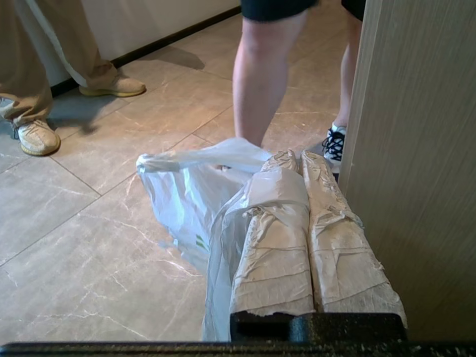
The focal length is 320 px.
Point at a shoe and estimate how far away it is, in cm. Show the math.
Location: (40, 140)
Edges: (20, 145), (54, 131)
Apparent span = √((54 − 20)² + (145 − 131)²) = 37 px
Actual span ≈ 13.3 cm
Depth = focal length × actual span / apparent span = 320 × 13.3 / 37 = 115.0 cm
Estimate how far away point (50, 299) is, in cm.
80.7
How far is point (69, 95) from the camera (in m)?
1.546
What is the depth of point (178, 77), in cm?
163.7
